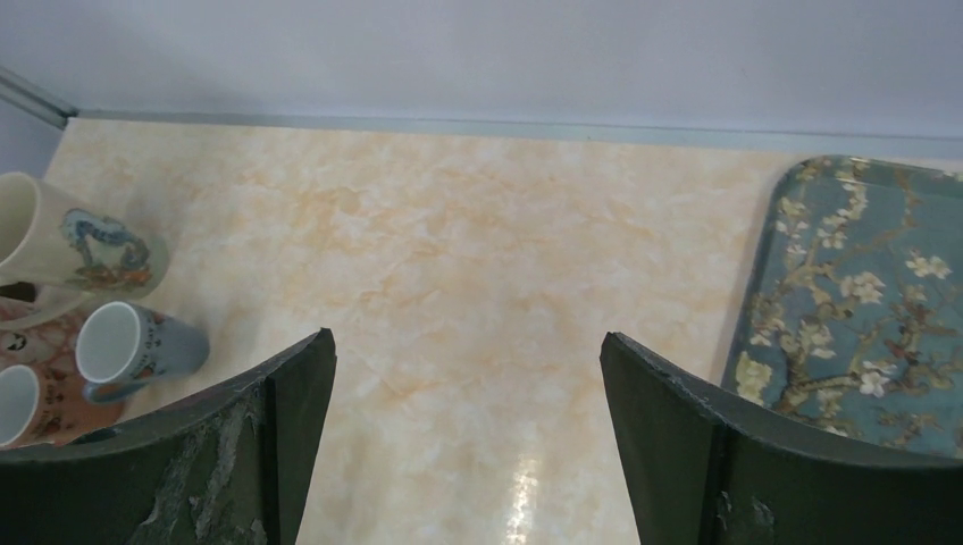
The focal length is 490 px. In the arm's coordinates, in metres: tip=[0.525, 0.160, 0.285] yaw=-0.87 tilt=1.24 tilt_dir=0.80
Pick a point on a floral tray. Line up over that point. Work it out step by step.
Floral tray: pixel (847, 352)
Where the gripper would land: (560, 414)
Gap right in the picture ≈ 0.203 m
Gap up in the picture ≈ 0.036 m
Picture right, in the arm's axes = (cos(yaw), sin(yaw)) = (cos(-0.87), sin(-0.87)) = (0.645, -0.764)
Picture up, in the arm's axes = (-sin(yaw), cos(yaw)) = (0.764, 0.645)
Move = gap right × picture right + gap up × picture up = 0.203 × (0.645, -0.764) + 0.036 × (0.764, 0.645) = (0.158, -0.132) m
New position = tip + move = (0.525, 0.160) + (0.158, -0.132) = (0.683, 0.028) m
Length of the move = √(0.158² + (-0.132)²) = 0.206 m
Lined up already (within 0.02 m)? 0.206 ≥ 0.02, so no
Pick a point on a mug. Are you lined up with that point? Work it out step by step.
Mug: pixel (139, 346)
Where the gripper would land: (560, 414)
Gap right in the picture ≈ -0.333 m
Gap up in the picture ≈ 0.052 m
Picture right, in the arm's axes = (cos(yaw), sin(yaw)) = (cos(-0.87), sin(-0.87)) = (0.645, -0.764)
Picture up, in the arm's axes = (-sin(yaw), cos(yaw)) = (0.764, 0.645)
Move = gap right × picture right + gap up × picture up = -0.333 × (0.645, -0.764) + 0.052 × (0.764, 0.645) = (-0.175, 0.288) m
New position = tip + move = (0.525, 0.160) + (-0.175, 0.288) = (0.350, 0.448) m
Length of the move = √((-0.175)² + 0.288²) = 0.337 m
Lined up (within 0.02 m)? 0.337 ≥ 0.02, so no
